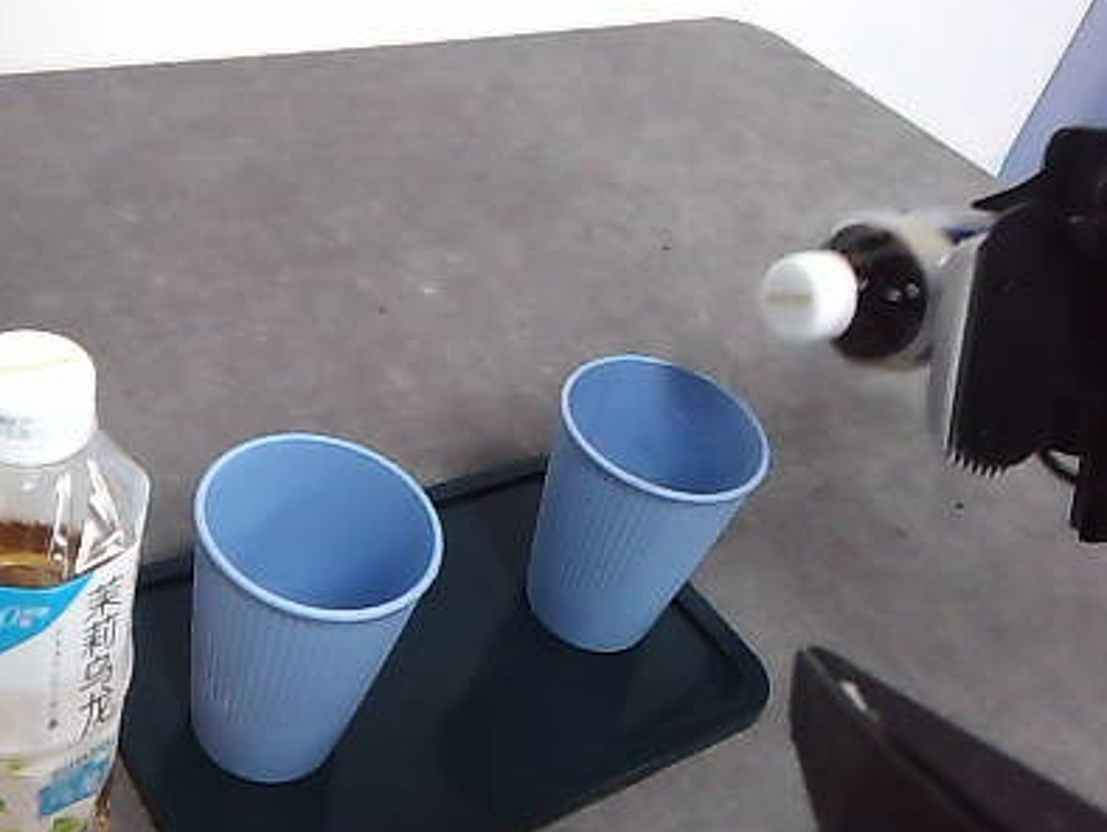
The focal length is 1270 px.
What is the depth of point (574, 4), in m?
1.066
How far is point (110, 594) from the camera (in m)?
0.320
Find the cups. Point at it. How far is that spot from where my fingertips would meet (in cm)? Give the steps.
Where the fingertips would meet: pixel (387, 693), depth ≈ 12.3 cm
Cups: pixel (656, 501), depth ≈ 47.5 cm
Forward = object depth − fingertip depth = 47.5 − 12.3 = 35.2 cm
Right of the fingertips ≈ 10.3 cm
Down from the fingertips ≈ 1.3 cm
Straight-line distance = √(forward² + right² + down²) = √(35.2² + 10.3² + 1.3²) = 36.7 cm
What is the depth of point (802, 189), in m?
0.936
